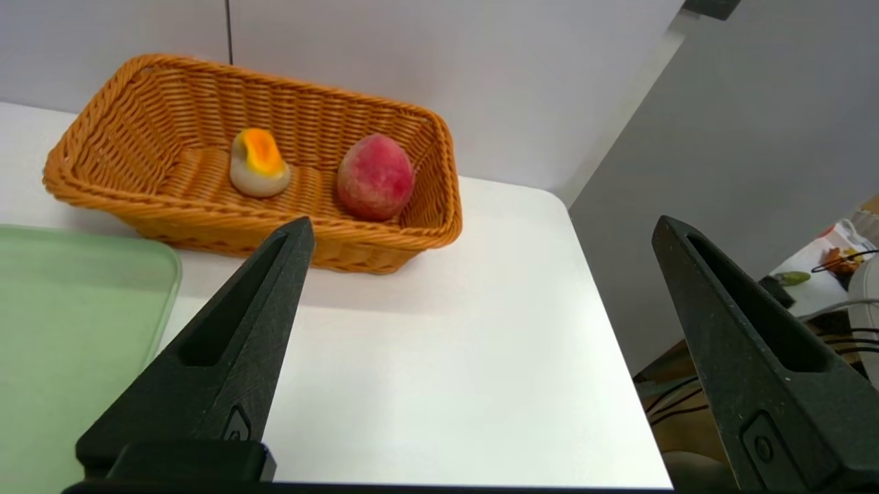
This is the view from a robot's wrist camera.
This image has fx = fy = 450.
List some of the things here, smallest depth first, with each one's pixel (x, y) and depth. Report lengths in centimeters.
1. green plastic tray: [82, 315], 31.7 cm
2. brown wicker basket: [149, 150], 39.6 cm
3. orange and beige toy: [257, 169], 39.7 cm
4. red peach: [375, 181], 40.1 cm

